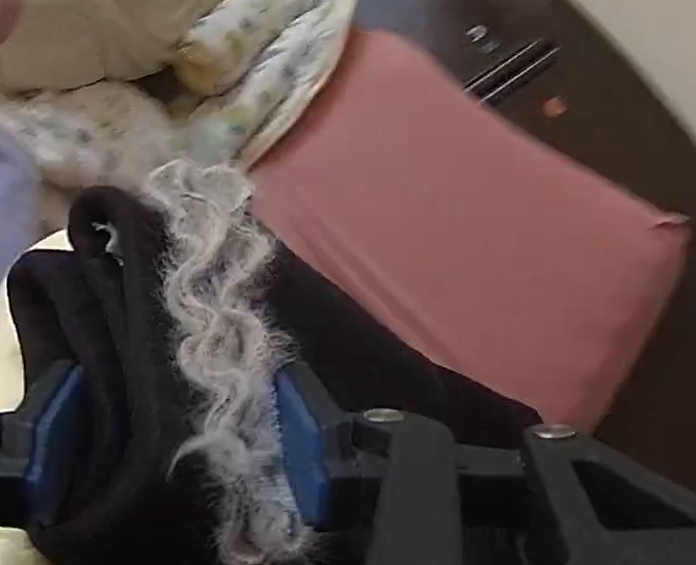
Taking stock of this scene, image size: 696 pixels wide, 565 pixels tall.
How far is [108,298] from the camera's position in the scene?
15.2cm

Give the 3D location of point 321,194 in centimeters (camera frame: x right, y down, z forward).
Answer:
(-3.0, -9.9, 87.8)

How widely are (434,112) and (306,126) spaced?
16.3cm

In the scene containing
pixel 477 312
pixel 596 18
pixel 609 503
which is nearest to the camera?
pixel 609 503

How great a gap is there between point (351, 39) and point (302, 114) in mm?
147

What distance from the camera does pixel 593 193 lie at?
2.903 feet

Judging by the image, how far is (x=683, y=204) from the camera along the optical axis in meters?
0.916

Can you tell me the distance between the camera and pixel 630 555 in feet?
0.237

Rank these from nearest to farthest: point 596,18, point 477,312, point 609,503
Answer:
point 609,503
point 477,312
point 596,18

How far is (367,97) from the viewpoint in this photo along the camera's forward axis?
932 mm

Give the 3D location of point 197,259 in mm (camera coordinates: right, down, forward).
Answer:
(-31, -5, 158)

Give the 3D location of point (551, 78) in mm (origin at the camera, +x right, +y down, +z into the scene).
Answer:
(280, -263, 991)

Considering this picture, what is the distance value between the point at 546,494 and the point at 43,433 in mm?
68

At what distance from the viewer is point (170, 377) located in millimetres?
141

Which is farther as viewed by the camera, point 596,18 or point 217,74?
point 596,18

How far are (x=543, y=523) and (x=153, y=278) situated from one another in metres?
0.096

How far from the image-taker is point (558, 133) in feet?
3.173

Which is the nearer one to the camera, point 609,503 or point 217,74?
point 609,503

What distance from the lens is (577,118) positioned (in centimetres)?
97.0

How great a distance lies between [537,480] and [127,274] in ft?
0.318

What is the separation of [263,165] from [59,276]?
752 millimetres

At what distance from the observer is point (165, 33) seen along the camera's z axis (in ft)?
2.809
